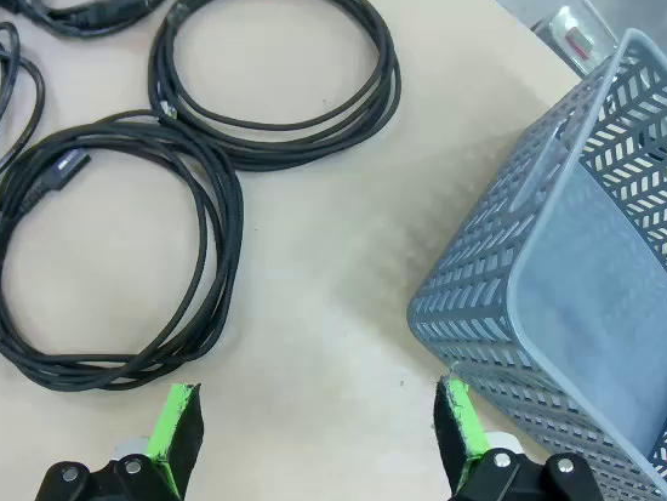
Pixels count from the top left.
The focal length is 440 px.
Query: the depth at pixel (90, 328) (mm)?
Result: 226
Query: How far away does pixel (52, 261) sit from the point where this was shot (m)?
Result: 0.227
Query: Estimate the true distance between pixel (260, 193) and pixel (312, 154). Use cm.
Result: 3.9
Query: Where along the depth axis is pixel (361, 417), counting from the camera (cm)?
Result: 25.0
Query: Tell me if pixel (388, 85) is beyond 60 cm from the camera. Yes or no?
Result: No.
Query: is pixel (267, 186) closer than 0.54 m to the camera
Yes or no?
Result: Yes.
